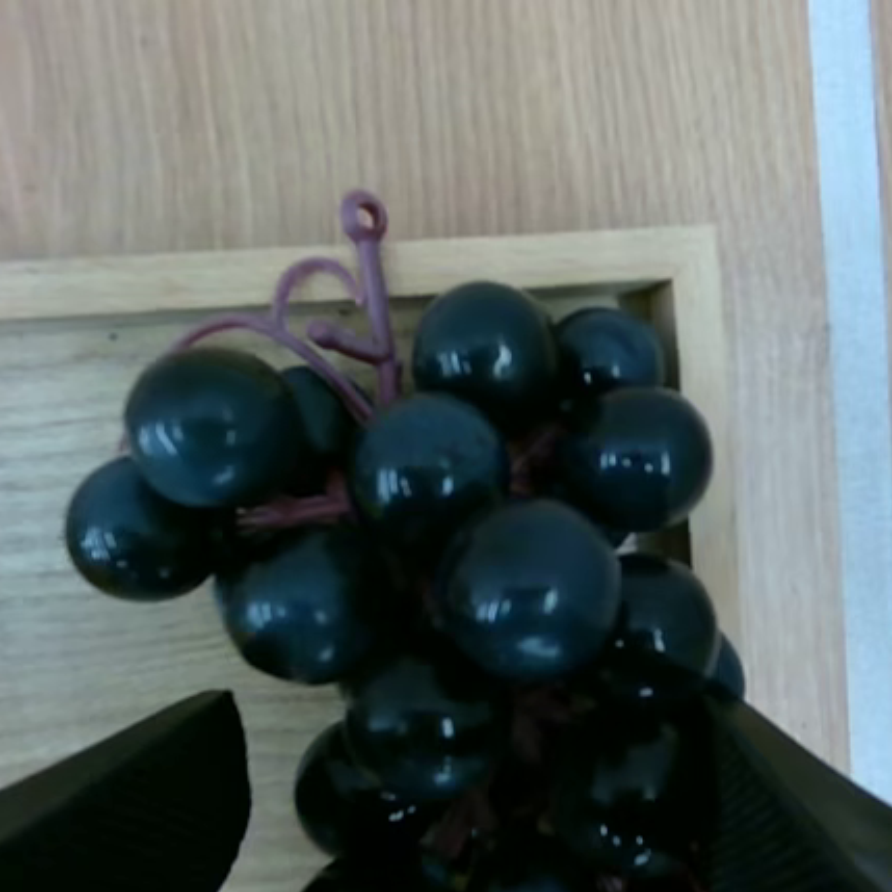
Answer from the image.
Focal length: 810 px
- Versus the tray at pixel (15, 398), is the grapes further right or further left in the image?
1: right
2: left
- 1
- with the grapes as reference, is the tray at pixel (15, 398) up or down in the image
1: up
2: down
- 1
- With an aperture of 2 inches, is the gripper too narrow for one of the grapes?
1: No
2: Yes
- 1
